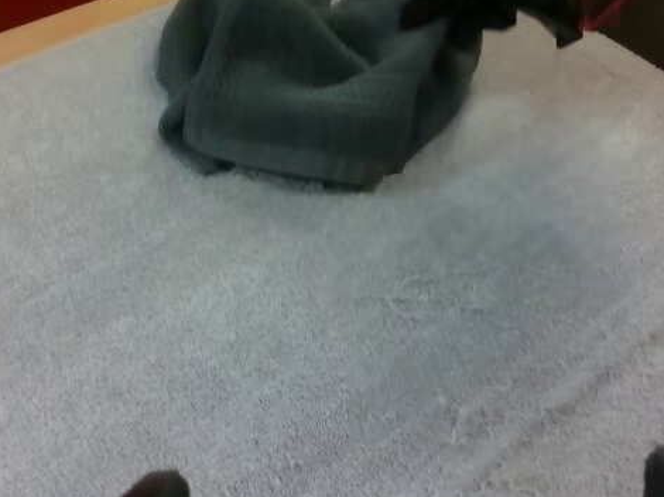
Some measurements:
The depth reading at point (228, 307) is 499mm.
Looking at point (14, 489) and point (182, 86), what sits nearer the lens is point (14, 489).
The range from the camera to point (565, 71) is 694mm.
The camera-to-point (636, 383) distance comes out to 490mm.
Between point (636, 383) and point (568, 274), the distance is 84mm.
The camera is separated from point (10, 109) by 591mm.
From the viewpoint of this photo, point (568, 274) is 543mm away.
